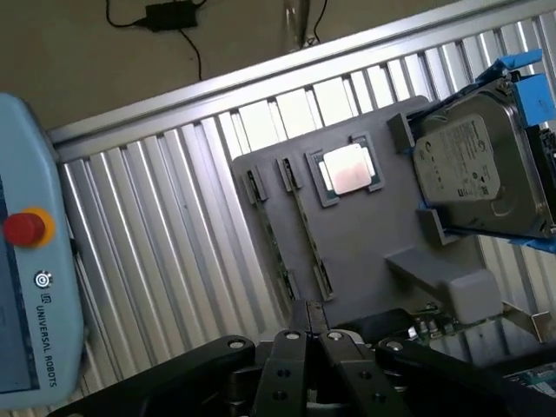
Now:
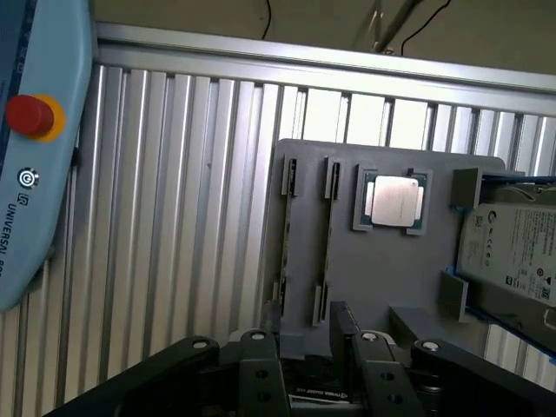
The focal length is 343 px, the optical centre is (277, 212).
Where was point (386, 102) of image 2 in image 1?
[307, 90]
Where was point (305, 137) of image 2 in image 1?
[252, 149]
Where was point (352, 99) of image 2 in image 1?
[277, 101]
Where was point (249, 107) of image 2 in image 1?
[197, 144]
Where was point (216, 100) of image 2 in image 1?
[168, 151]
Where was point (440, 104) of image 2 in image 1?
[351, 73]
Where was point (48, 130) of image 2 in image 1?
[43, 233]
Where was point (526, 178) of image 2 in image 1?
[438, 104]
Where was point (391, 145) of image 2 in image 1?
[326, 124]
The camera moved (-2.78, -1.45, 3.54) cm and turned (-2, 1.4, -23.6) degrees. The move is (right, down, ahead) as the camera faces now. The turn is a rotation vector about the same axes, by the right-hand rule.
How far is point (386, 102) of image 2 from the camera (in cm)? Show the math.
Match in image 1: (307, 90)
Lens distortion: small
With the camera's turn undone = (307, 90) rotated by (2, -1.4, 23.6) degrees = (348, 98)
Parallax in x = 348 - 386 = -38 px
Pixels from centre = 348 - 277 = 71 px
Depth = (focal length · move right - pixels from centre · move ahead) / parallax = (343 · (-2.78) - 71 · 3.54) / (-38) = (-953.54 - 251.34) / (-38) = -1204.88 / (-38) = 31.7 cm
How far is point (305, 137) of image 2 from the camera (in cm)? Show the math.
Match in image 1: (252, 149)
Lens distortion: small
With the camera's turn undone = (252, 149) rotated by (2, -1.4, 23.6) degrees = (274, 130)
Parallax in x = 274 - 305 = -31 px
Pixels from centre = 274 - 277 = -3 px
Depth = (focal length · move right - pixels from centre · move ahead) / parallax = (343 · (-2.78) - (-3) · 3.54) / (-31) = (-953.54 - (-10.62)) / (-31) = -942.92 / (-31) = 30.4 cm
